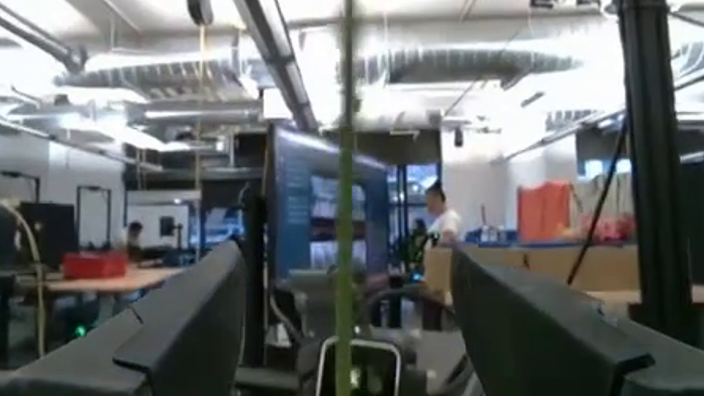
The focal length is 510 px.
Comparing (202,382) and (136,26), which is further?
(136,26)

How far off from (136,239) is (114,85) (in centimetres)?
157.2

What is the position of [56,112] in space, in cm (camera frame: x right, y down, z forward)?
(-301.1, -86.7, 490.8)

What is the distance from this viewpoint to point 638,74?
0.55 m

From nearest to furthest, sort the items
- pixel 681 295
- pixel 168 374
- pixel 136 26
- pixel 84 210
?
pixel 168 374
pixel 681 295
pixel 136 26
pixel 84 210

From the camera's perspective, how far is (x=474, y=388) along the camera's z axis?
120.1cm

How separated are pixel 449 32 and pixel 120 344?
4527 millimetres

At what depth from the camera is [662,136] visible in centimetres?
55.3

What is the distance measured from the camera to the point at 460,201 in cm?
530.4

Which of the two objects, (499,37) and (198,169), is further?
(198,169)

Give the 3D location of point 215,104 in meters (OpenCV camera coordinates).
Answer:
(-1.448, -0.984, 5.273)

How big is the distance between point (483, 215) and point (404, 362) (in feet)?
16.91

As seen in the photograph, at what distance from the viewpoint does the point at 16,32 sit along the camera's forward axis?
3.57 metres

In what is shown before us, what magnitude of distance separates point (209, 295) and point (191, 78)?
4.78m

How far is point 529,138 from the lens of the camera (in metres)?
5.39

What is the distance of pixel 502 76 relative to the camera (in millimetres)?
4599

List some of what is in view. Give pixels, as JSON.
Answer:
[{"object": "stem", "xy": [344, 182]}]

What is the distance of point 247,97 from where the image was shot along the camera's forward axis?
508.7 centimetres
